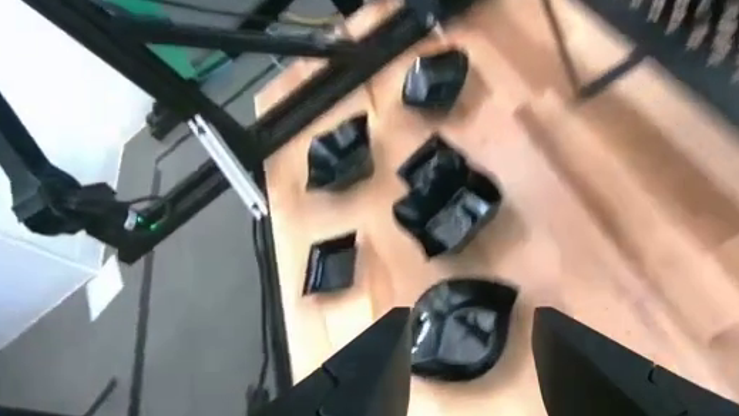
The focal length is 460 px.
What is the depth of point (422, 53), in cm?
59.3
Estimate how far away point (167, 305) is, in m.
2.151
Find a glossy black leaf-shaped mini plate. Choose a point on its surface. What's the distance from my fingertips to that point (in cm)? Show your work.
Where the fingertips would meet: at (479, 323), depth ≈ 10.9 cm
Glossy black leaf-shaped mini plate: at (459, 322), depth ≈ 35.5 cm
Forward = object depth − fingertip depth = 35.5 − 10.9 = 24.6 cm
Right of the fingertips ≈ 0.8 cm
Down from the fingertips ≈ 4.1 cm
Total distance = √(forward² + right² + down²) = √(24.6² + 0.8² + 4.1²) = 25.0 cm
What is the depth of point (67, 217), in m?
0.635
